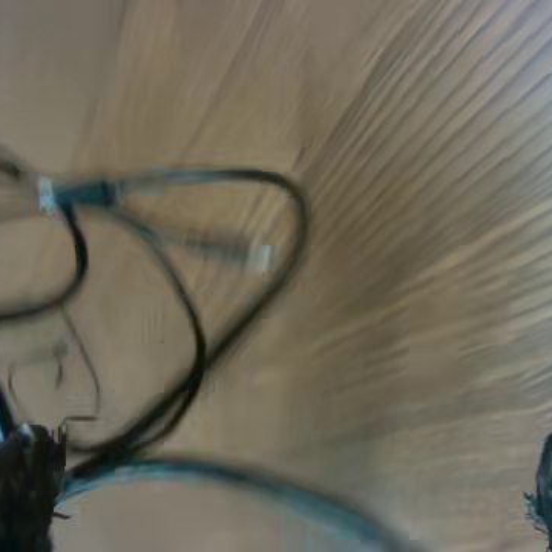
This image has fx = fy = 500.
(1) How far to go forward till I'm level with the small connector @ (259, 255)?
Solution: 308 millimeters
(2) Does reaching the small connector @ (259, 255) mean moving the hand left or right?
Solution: left
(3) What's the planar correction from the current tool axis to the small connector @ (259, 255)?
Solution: left 41 millimeters; down 86 millimeters
